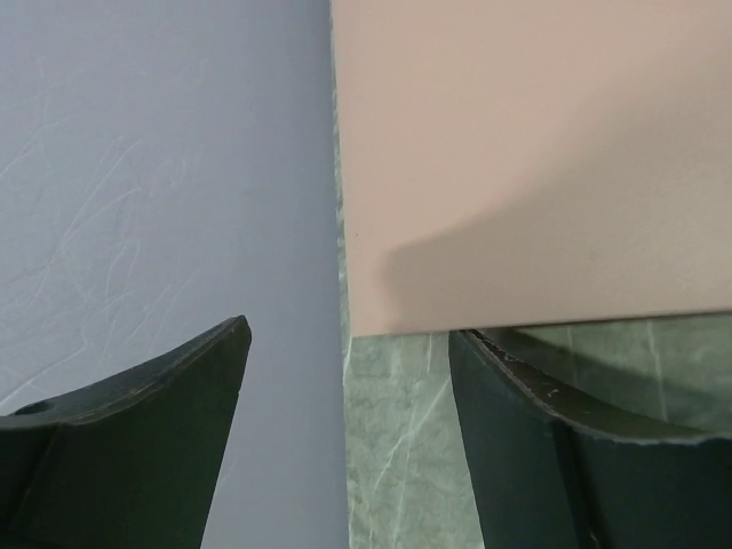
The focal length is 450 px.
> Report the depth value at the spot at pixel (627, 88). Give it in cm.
Roughly 9.9cm from the viewpoint.
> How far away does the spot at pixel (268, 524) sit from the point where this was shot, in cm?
Somewhere near 27.3cm.
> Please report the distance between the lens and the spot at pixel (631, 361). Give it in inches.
4.2in from the camera.
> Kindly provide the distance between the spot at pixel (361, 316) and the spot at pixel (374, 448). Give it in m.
About 0.081m.
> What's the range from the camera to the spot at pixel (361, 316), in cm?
It's 19.4cm away.
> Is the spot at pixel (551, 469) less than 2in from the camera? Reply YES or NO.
NO
